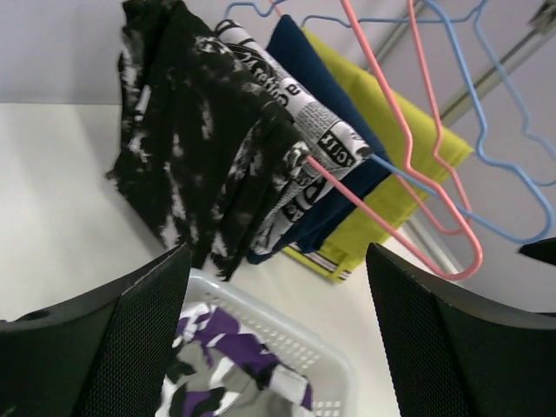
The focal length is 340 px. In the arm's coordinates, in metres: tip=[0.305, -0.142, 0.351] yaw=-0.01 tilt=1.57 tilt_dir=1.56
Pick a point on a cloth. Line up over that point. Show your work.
Cloth: at (334, 143)
Spot straight below the gripper: (142, 396)
Gap right in the image ≈ 0.085 m
Gap up in the image ≈ 0.174 m
Image right, in the arm's axes = (cos(yaw), sin(yaw)) = (cos(-0.01), sin(-0.01)) = (1.000, -0.010)
Image up, in the arm's axes = (-sin(yaw), cos(yaw)) = (0.010, 1.000)
Move = gap right · image right + gap up · image up = 0.085 · (1.000, -0.010) + 0.174 · (0.010, 1.000) = (0.087, 0.173) m
Target = tip + move = (0.305, -0.142) + (0.087, 0.173) = (0.392, 0.031) m
Length of the move = √(0.087² + 0.173²) = 0.194 m
Lined up to begin with (within 0.02 m)? 0.194 ≥ 0.02, so no
